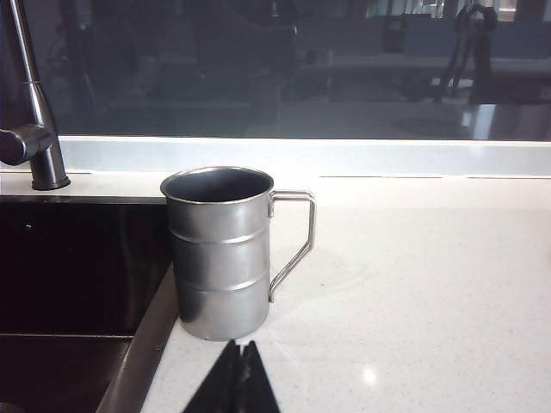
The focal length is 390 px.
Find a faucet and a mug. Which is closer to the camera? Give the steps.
Faucet: pixel (33, 142), depth ≈ 49.2 cm
Mug: pixel (219, 206), depth ≈ 23.2 cm
Compare the depths: 23.2 < 49.2
Closer: mug
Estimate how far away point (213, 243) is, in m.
0.243
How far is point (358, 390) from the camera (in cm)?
23.8
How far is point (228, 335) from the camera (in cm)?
27.3
